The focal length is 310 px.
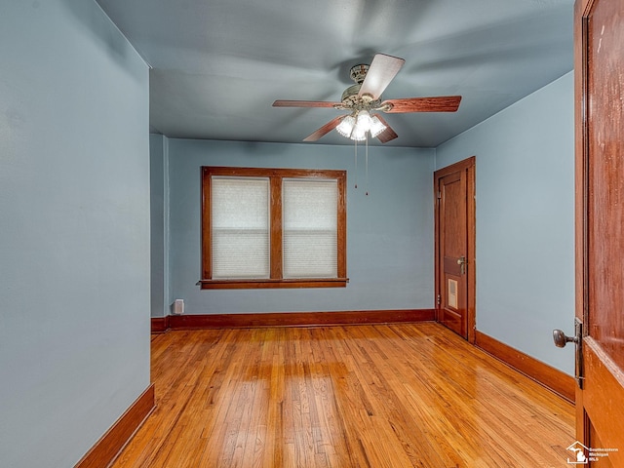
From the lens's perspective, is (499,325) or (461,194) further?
(461,194)

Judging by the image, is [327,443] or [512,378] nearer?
[327,443]

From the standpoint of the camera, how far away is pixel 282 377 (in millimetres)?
2664

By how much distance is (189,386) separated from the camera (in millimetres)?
2525

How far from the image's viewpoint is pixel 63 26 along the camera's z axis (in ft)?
4.49

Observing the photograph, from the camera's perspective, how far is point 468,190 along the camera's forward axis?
357cm

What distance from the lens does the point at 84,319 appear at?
1492 mm

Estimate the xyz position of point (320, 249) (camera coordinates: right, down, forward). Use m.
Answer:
(0.11, 0.21, 4.21)

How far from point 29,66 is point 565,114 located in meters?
3.25

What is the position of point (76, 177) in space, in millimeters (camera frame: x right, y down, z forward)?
(-1109, -264, 1445)

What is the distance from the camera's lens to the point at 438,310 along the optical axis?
4.28 meters

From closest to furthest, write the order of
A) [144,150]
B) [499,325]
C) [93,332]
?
[93,332] → [144,150] → [499,325]

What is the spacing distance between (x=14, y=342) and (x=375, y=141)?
3849 millimetres

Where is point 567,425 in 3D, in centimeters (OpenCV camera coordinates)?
(166, 125, 199)

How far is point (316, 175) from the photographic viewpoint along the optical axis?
164 inches

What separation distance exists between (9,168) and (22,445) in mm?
1013

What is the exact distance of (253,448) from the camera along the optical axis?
1786mm

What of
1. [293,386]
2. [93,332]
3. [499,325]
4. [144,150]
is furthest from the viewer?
[499,325]

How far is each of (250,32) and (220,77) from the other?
2.06ft

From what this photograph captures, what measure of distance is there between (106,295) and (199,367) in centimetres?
152

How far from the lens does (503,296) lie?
9.93 feet

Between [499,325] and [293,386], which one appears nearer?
[293,386]

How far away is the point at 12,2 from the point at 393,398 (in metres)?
2.95
